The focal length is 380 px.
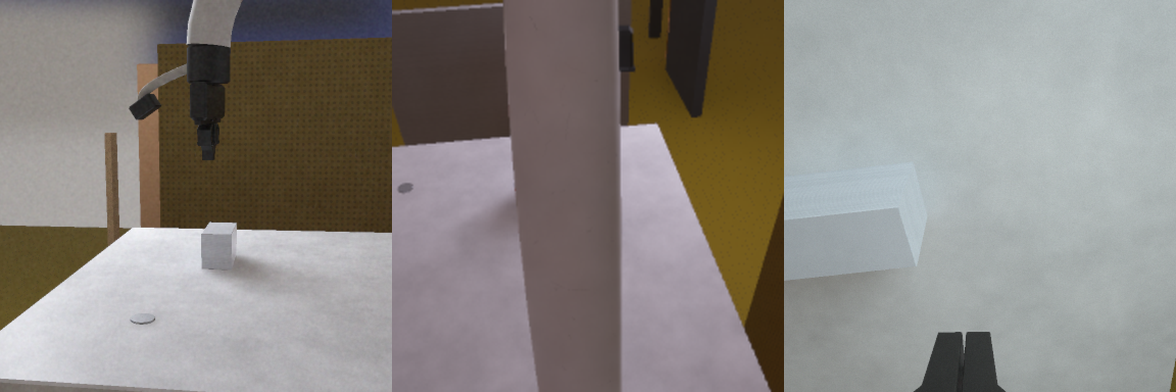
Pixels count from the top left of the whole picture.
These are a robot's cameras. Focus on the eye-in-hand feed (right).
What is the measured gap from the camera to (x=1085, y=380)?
0.343 m

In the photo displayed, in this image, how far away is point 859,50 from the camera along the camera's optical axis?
7.57 inches

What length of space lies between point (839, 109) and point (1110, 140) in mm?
149

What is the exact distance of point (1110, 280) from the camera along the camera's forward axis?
276 mm

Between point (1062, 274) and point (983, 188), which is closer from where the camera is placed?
point (983, 188)

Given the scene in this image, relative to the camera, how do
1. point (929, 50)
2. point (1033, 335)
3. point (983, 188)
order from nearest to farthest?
point (929, 50) < point (983, 188) < point (1033, 335)

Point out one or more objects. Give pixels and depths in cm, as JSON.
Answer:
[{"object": "block", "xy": [838, 223], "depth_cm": 19.1}]

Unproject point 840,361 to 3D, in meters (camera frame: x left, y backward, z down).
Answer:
(0.115, -0.326, 0.137)

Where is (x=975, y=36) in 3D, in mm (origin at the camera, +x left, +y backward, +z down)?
(2, -188, -78)

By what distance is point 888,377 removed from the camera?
1.110 ft

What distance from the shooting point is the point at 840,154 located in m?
0.223

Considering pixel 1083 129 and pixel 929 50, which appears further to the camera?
pixel 1083 129

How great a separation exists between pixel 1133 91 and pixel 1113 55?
0.91 inches

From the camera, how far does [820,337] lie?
0.309 metres

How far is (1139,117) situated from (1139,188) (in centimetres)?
4.7

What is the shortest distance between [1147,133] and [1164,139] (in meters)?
0.011

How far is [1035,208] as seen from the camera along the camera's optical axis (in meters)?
0.242

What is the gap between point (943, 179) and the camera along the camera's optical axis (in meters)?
0.231
